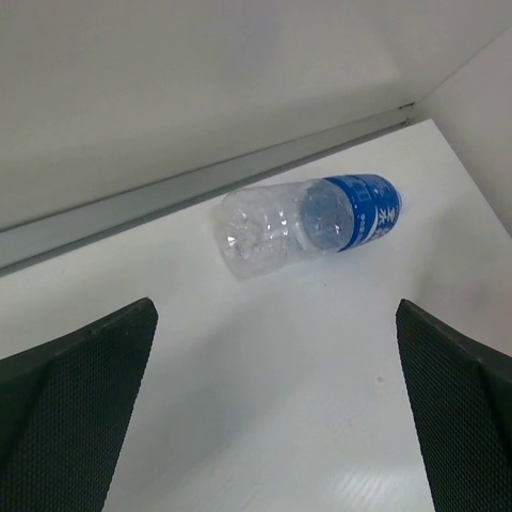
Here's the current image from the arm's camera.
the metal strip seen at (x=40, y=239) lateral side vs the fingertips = Left
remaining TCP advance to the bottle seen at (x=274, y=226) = 6.7 inches
